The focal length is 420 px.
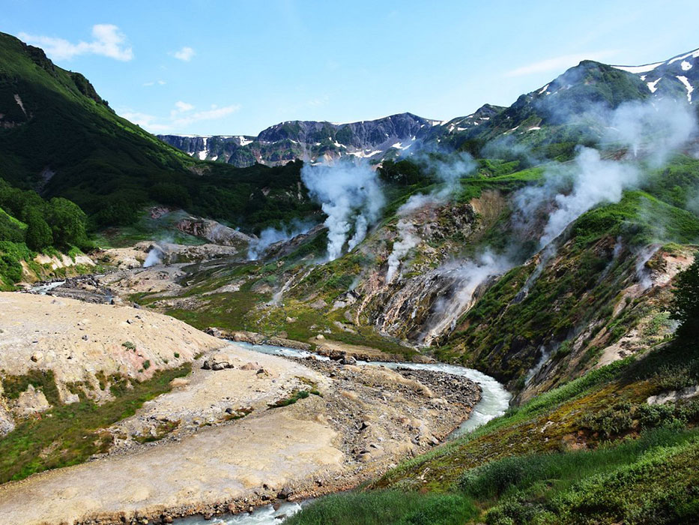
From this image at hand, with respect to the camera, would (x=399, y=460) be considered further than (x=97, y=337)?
No

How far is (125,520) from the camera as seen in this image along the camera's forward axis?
22907 millimetres

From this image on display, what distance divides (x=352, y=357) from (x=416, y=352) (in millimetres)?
10358

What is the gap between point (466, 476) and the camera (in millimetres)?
17041

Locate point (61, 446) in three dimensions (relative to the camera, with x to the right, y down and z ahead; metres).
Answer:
(-19.23, 12.29, 28.60)

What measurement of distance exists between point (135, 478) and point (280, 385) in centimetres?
1830

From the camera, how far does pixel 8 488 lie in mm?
24617

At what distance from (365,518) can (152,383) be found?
30588 mm

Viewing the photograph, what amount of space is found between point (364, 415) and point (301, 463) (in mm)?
9614

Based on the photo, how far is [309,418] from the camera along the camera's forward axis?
1439 inches

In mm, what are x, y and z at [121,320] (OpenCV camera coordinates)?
(-23880, 6117, 44886)

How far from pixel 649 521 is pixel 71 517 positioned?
26.3 metres

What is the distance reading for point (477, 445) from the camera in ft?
75.2

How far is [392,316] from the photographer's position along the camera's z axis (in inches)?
2982

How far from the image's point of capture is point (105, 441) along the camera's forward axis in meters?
30.2

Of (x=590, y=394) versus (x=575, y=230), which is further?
(x=575, y=230)

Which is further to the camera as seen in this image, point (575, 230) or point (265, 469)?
point (575, 230)

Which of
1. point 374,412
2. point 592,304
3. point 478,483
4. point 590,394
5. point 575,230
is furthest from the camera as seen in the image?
point 575,230

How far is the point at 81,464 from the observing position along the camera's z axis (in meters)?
27.8

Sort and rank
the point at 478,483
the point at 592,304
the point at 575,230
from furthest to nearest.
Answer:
the point at 575,230, the point at 592,304, the point at 478,483

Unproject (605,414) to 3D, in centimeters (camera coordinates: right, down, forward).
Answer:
(1093, 648, 1787)

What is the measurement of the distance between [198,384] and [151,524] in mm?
18974

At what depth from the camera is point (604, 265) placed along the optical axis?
5078 cm
